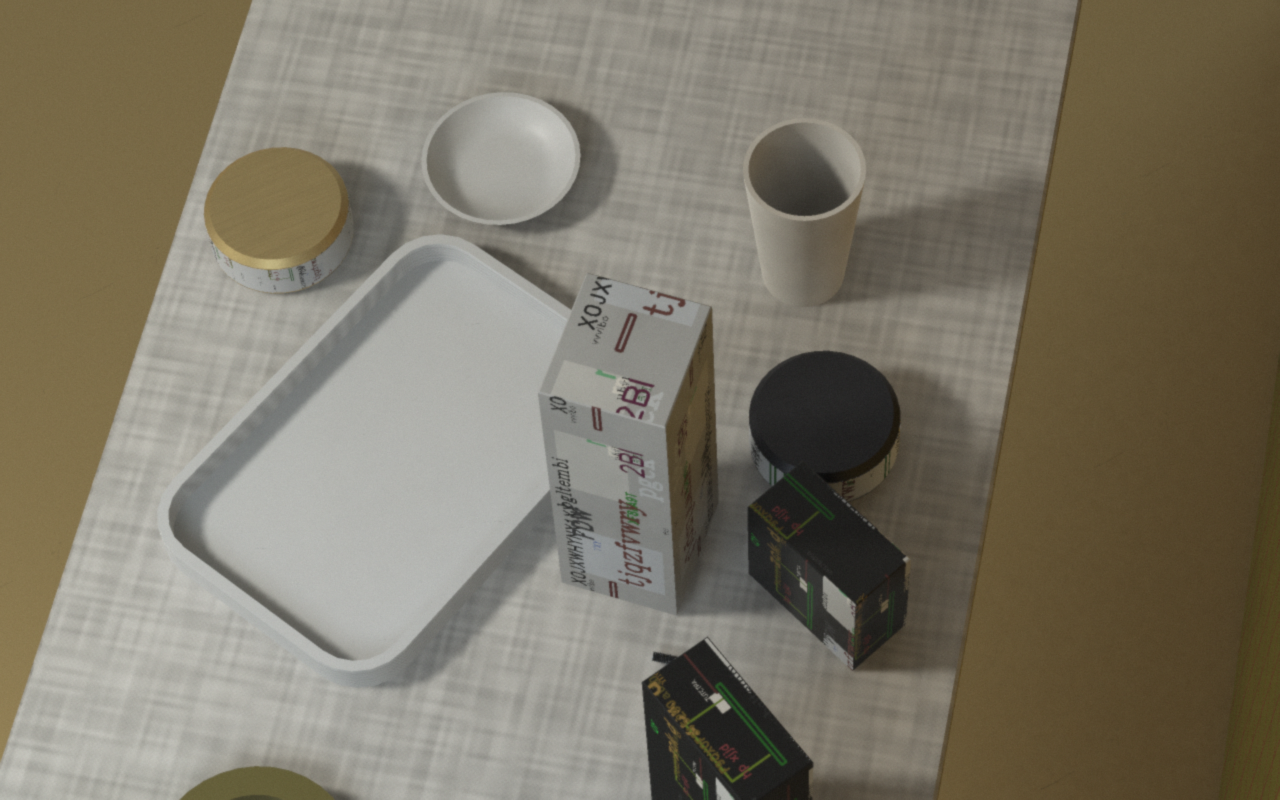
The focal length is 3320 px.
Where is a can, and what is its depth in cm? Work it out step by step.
Position in the image: (826, 421)
Endpoints: (750, 407), (899, 438)
Span in the image = sqrt((899 - 750)**2 + (438 - 407)**2) = 152 px
Physical span ~ 8.5 cm
Depth = focal length * physical span / span in the image = 3320 * 8.5 / 152 = 185.7 cm
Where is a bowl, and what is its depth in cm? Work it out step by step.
Position in the image: (500, 158)
Endpoints: (422, 158), (579, 158)
Span in the image = 579 - 422 = 157 px
Physical span ~ 9.3 cm
Depth = focal length * physical span / span in the image = 3320 * 9.3 / 157 = 196.7 cm
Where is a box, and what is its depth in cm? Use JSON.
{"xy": [631, 441], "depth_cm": 167.6}
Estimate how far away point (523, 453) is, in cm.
188.7
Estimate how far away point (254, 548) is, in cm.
186.3
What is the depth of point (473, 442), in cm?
189.2
